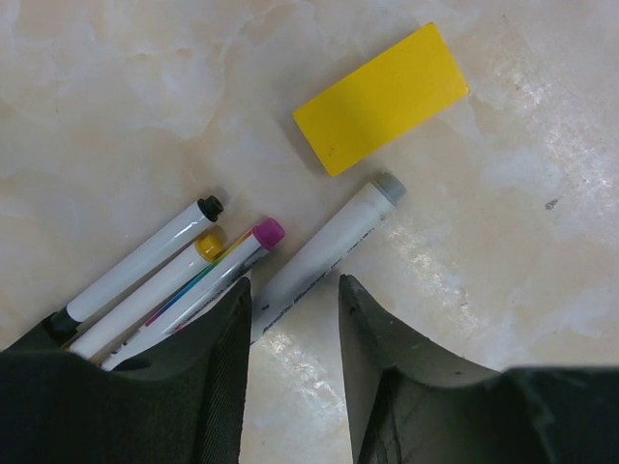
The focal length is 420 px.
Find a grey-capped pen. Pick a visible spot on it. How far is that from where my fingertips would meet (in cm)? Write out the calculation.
Where the fingertips would meet: at (297, 286), depth ≈ 14.9 cm
Grey-capped pen: at (325, 253), depth ≈ 14.5 cm
Ahead = object depth - fingertip depth = 14.5 - 14.9 = -0.4 cm
Right of the fingertips ≈ 1.0 cm
Down from the fingertips ≈ -1.2 cm
Total distance = √(ahead² + right² + down²) = √((-0.4)² + 1.0² + (-1.2)²) = 1.6 cm
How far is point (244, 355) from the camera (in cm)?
11.4
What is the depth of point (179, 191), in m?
0.153
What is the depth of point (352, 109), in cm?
13.0
